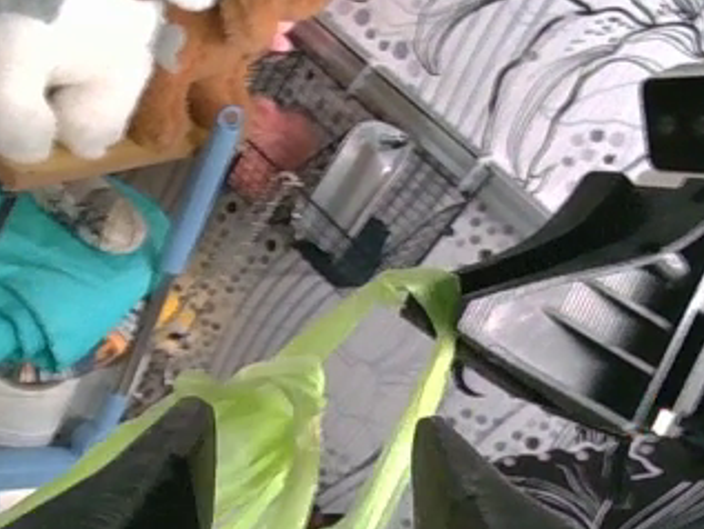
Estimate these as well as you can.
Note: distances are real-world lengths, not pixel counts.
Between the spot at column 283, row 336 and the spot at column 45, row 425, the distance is 34.6 centimetres.
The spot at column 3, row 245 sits 64.1 centimetres from the camera.
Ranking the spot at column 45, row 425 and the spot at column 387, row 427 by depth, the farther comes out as the spot at column 387, row 427.
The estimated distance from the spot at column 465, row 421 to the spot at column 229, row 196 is 39.0 centimetres.
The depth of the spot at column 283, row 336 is 106.2 centimetres.
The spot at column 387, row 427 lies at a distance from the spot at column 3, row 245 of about 52.8 centimetres.
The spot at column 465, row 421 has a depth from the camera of 97.7 centimetres.
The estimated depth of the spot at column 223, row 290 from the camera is 108.9 centimetres.
